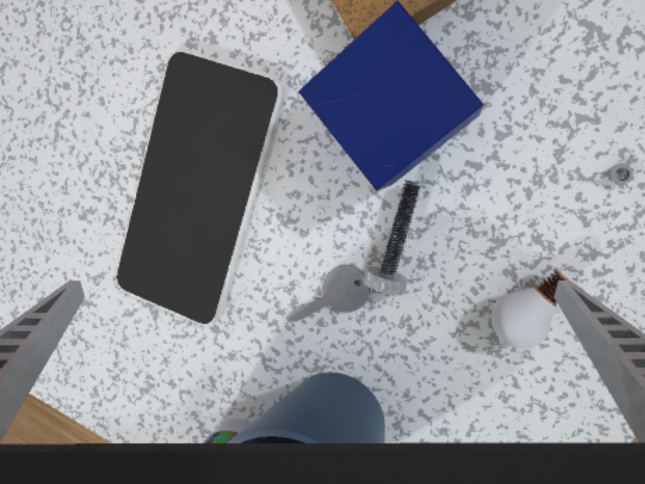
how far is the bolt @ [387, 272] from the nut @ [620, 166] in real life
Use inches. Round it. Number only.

5

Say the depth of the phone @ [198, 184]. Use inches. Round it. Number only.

12

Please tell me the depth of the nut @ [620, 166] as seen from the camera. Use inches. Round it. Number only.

10

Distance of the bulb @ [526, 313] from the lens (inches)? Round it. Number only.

10

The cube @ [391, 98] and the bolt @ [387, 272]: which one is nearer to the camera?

cube

